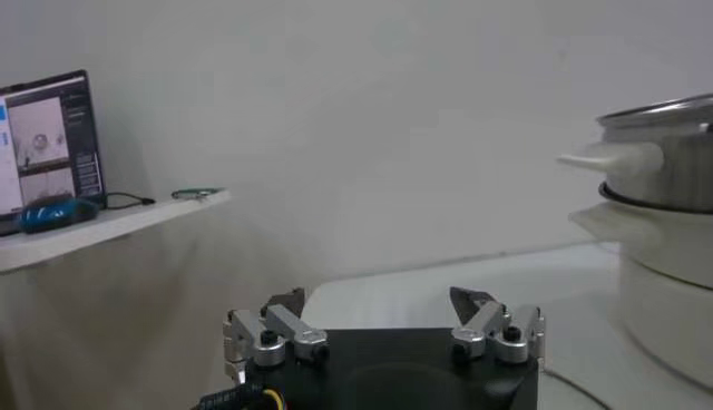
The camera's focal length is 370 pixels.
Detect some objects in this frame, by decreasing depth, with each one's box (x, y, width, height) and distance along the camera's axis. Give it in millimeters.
1. laptop: [0, 70, 106, 165], 669 mm
2. blue computer mouse: [18, 195, 81, 39], 419 mm
3. white wall shelf: [0, 191, 231, 82], 296 mm
4. white electric steamer pot: [559, 95, 154, 293], 269 mm

